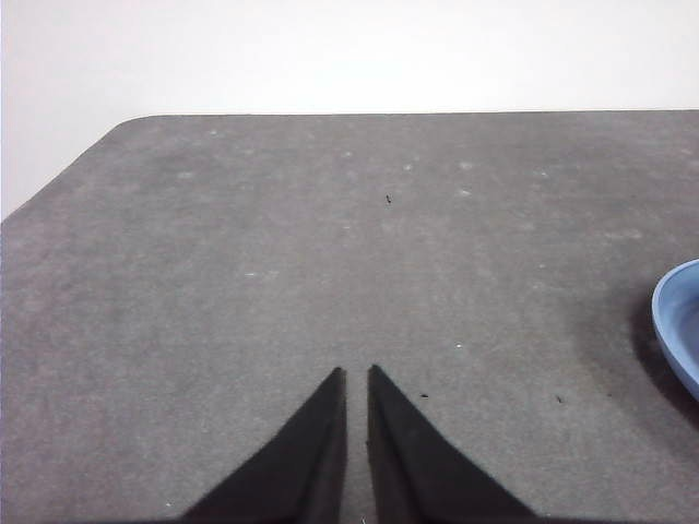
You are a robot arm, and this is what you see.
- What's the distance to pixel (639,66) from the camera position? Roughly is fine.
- Estimated at 69 cm.
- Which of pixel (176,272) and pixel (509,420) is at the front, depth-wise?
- I'd say pixel (509,420).
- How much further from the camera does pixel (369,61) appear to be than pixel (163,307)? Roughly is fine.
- Pixel (369,61) is 34 cm farther back.
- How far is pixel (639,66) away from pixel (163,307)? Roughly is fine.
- Straight line: 70 cm.
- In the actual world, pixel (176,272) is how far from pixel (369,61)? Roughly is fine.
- Around 44 cm.
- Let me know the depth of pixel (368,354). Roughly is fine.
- Roughly 30 cm from the viewpoint.
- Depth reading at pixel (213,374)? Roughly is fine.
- The depth is 28 cm.
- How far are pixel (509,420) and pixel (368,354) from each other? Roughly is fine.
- Estimated: 9 cm.
